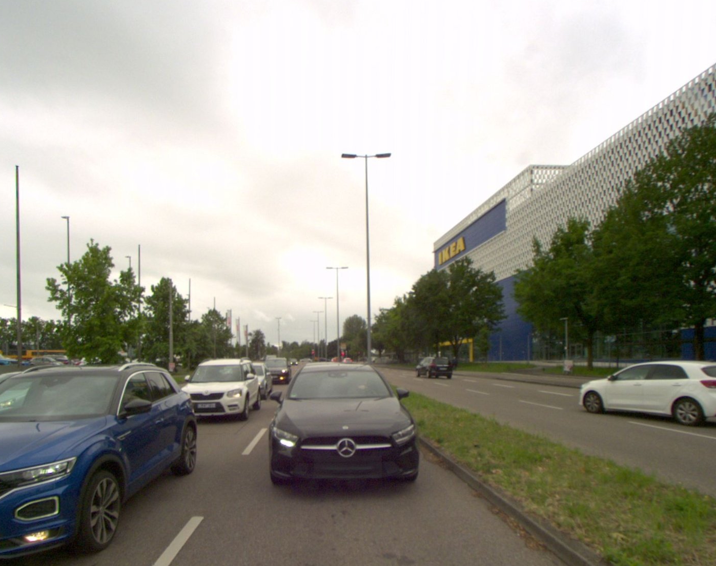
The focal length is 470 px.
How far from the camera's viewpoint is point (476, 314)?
6466cm

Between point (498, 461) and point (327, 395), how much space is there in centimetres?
302

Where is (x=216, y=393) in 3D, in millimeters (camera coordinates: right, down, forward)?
(-3528, 2714, 10887)

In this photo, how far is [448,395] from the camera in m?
19.5

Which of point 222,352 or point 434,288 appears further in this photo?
point 222,352

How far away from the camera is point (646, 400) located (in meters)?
11.7

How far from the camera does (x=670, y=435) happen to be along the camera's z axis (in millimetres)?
9902

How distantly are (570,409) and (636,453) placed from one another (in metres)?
7.85

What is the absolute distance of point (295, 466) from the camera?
459 centimetres

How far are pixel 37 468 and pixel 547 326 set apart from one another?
170 feet

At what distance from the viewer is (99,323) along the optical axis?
30987 millimetres

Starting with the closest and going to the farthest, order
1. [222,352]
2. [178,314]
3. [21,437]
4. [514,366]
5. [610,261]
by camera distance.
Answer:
[21,437] → [610,261] → [178,314] → [514,366] → [222,352]

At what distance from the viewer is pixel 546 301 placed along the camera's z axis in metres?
44.7

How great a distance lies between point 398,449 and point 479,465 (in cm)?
158

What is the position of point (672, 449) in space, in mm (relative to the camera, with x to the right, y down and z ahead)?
(5427, 2945, 8398)

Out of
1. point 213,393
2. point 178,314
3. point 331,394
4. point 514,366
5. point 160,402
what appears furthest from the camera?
point 514,366

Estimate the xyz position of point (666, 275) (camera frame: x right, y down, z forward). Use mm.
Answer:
(22238, -93, 37577)

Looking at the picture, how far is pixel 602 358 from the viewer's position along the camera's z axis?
6256 cm

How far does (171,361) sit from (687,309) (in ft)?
140

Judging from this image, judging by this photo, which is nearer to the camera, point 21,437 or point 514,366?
point 21,437

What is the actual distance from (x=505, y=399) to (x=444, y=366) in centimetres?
1622

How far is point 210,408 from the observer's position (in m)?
10.6
